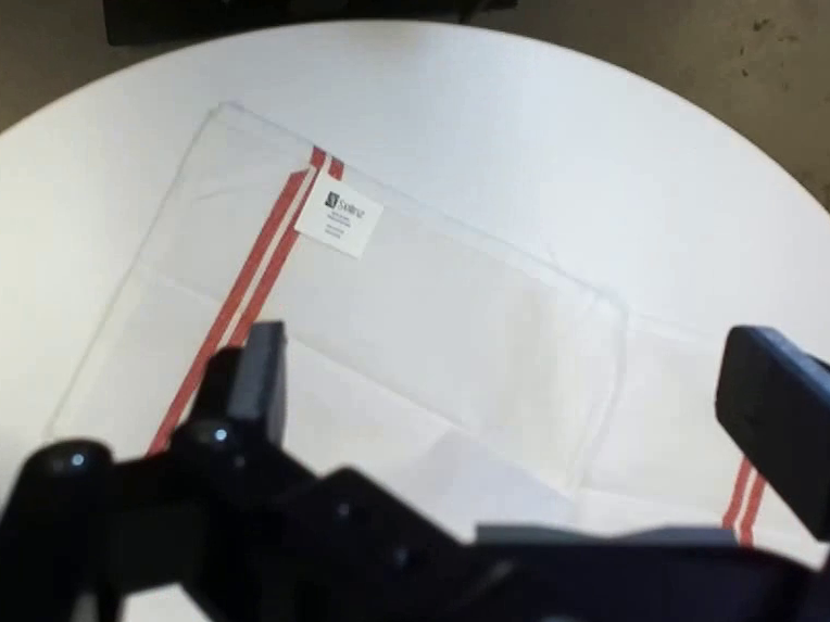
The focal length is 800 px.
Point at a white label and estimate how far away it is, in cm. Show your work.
Pixel: (341, 215)
Endpoints: (307, 199), (372, 230)
Apparent size = sqrt((372 - 307)^2 + (230 - 199)^2) = 72 px
Real size ≈ 5.0 cm
Distance from the camera = focal length * real size / apparent size = 800 * 5.0 / 72 = 55.6 cm
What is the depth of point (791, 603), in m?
0.087
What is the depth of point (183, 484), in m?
0.109
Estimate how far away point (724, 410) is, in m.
0.161
